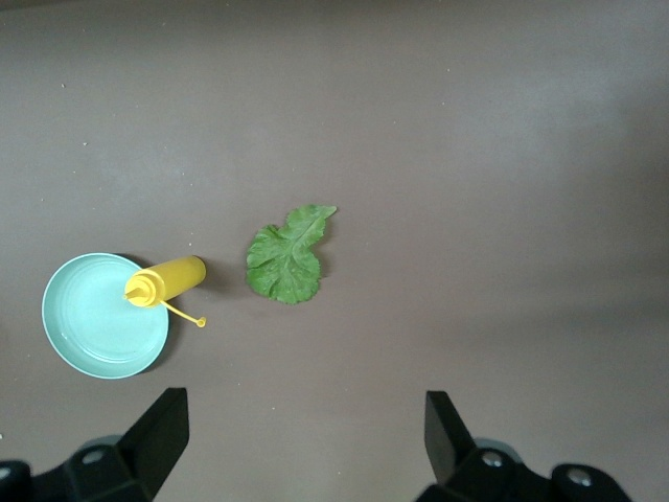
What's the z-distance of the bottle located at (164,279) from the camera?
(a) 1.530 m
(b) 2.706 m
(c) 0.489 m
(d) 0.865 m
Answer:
c
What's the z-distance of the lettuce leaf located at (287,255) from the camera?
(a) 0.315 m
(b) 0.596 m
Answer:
b
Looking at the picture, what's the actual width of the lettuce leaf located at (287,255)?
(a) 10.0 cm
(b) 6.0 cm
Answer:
a
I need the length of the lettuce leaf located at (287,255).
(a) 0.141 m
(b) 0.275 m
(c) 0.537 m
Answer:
a
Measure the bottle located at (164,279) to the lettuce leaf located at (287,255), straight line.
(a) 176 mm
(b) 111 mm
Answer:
a
